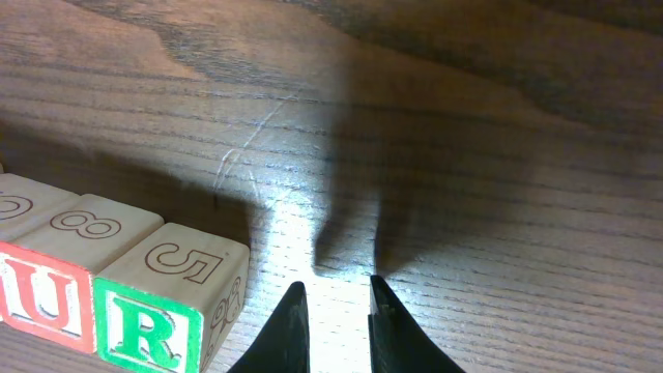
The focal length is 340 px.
the cube at pixel (169, 291) relative to gripper: left by 4 cm, up by 1 cm, back by 1 cm
